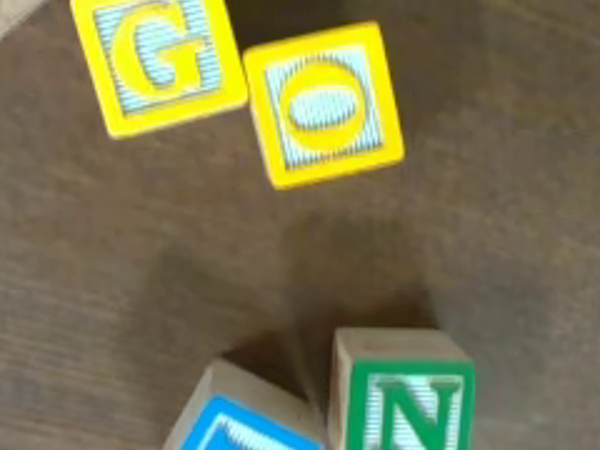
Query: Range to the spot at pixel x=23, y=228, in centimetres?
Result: That's 20.5 centimetres.
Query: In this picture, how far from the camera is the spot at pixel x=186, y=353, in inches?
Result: The spot at pixel x=186, y=353 sits about 8.3 inches away.
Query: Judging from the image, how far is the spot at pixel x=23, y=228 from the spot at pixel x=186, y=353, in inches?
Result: ~2.0 inches
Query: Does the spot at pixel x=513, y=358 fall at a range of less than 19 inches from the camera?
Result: Yes
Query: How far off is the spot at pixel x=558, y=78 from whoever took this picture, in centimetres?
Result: Depth: 21.1 centimetres.
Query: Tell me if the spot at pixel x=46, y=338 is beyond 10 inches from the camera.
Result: No
